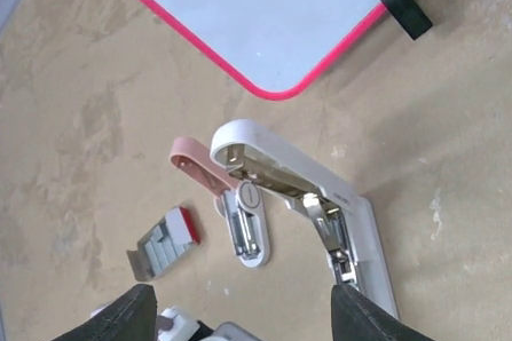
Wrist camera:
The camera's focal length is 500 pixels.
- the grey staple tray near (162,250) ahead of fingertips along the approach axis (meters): 0.200
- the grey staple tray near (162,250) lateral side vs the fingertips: left
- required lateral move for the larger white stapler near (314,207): right
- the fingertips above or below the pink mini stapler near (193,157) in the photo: below
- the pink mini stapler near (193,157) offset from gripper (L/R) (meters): 0.036 to the left
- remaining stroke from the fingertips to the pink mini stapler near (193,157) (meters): 0.176
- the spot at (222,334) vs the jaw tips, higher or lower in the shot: lower
